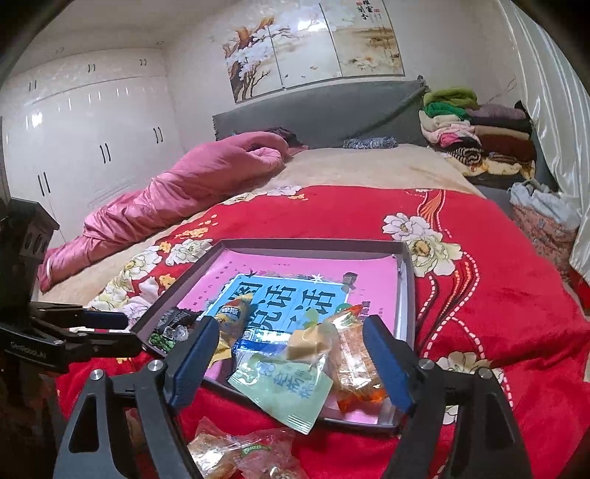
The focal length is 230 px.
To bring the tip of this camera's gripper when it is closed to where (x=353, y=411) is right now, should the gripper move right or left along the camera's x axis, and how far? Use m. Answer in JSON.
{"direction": "right", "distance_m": 0.044}

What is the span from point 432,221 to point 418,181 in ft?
1.092

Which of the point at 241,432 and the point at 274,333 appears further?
the point at 274,333

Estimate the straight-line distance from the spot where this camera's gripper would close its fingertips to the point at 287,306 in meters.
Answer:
0.130

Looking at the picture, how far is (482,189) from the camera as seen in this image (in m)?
0.977

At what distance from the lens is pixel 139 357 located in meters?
0.203

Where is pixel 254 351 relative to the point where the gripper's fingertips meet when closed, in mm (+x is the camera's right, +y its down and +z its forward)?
(-34, 43, 51)

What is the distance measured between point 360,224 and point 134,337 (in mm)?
381

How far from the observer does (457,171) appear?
2.184ft

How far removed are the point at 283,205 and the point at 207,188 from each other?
385mm

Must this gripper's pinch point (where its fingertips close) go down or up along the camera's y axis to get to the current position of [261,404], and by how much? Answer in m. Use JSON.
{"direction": "down", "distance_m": 0.066}

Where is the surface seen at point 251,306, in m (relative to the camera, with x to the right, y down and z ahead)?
(-0.050, 0.059, 0.270)

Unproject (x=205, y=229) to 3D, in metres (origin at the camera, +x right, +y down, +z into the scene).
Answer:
(-0.211, -0.069, 0.518)

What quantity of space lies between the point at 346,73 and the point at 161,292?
2292 mm

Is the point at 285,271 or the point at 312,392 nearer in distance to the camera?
the point at 312,392

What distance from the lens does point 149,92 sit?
6.097 ft

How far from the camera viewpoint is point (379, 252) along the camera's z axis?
0.934ft

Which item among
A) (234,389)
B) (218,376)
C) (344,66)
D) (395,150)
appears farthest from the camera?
(344,66)

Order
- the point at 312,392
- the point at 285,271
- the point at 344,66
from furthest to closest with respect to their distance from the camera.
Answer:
the point at 344,66 > the point at 285,271 > the point at 312,392

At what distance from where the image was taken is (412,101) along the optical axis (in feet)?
4.445

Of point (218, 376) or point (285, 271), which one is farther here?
point (285, 271)

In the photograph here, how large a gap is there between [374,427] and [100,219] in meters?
0.961

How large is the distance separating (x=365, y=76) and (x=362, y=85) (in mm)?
183

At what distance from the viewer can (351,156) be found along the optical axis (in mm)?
1183

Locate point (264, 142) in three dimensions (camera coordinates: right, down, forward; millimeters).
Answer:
(-168, -685, 1213)

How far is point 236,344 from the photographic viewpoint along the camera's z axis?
0.629 feet

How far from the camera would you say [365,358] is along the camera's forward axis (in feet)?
0.491
